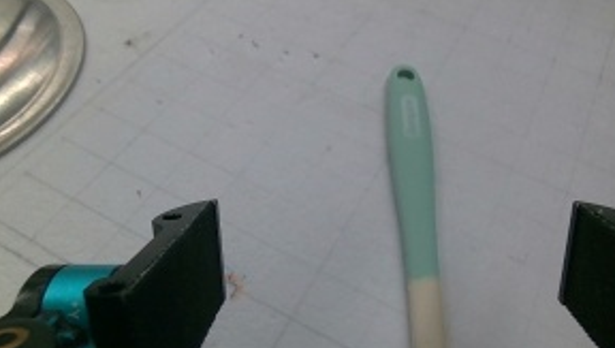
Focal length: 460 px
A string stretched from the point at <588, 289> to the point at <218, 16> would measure eight inches.
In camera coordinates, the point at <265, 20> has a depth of ten inches.
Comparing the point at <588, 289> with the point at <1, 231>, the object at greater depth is the point at <1, 231>.
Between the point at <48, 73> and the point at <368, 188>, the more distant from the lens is the point at <48, 73>.
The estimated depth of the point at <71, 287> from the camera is three inches.
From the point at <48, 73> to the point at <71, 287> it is seven inches.
